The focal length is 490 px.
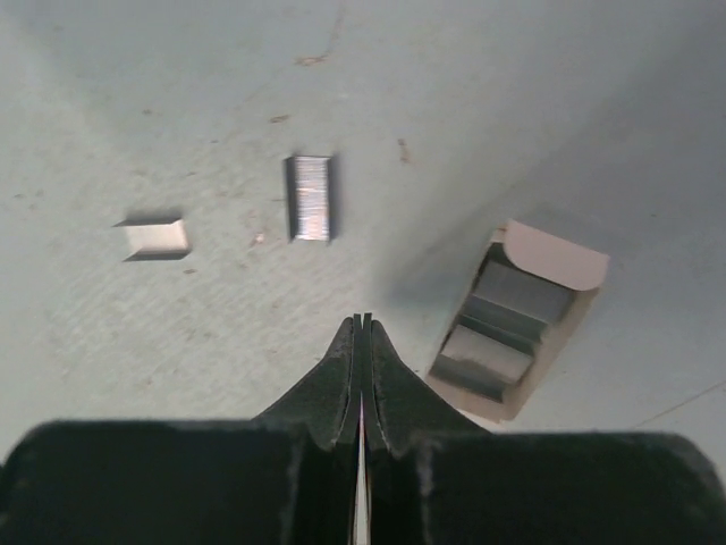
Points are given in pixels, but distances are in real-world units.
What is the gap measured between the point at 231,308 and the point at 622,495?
0.15m

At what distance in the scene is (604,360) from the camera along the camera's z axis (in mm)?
154

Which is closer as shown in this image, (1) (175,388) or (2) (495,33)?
(2) (495,33)

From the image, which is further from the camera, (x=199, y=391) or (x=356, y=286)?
(x=199, y=391)

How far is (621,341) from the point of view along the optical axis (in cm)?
15.0

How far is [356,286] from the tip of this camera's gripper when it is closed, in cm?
1.6

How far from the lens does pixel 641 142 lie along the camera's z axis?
0.418ft

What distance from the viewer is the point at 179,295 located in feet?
0.57

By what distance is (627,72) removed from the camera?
0.12 metres

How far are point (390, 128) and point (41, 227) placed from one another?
13.0cm

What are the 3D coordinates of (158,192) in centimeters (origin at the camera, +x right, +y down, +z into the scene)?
(-6.7, -2.6, 16.0)

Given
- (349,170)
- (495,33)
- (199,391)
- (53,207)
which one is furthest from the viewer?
(199,391)

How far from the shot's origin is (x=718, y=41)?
4.55 inches

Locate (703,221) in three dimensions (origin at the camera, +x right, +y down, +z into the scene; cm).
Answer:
(9.4, -1.4, 13.2)

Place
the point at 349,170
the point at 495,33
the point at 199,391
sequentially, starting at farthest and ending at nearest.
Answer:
the point at 199,391, the point at 349,170, the point at 495,33

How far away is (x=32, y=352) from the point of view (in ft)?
0.66

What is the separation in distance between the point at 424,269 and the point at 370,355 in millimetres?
52

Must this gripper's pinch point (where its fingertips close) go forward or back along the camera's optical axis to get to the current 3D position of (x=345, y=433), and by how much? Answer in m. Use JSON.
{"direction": "back", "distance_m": 0.081}

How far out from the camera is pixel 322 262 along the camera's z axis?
0.16m

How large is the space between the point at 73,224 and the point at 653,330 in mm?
195

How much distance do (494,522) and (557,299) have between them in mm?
126

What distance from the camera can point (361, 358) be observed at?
0.11 meters

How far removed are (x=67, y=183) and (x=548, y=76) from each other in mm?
154

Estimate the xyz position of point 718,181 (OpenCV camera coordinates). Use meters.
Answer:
(0.094, -0.024, 0.128)

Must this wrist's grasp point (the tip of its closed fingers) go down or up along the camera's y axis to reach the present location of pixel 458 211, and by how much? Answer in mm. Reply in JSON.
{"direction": "up", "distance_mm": 35}

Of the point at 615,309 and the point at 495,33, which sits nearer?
the point at 495,33

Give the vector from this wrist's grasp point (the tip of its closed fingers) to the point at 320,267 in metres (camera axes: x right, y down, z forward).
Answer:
(-0.013, -0.019, 0.010)
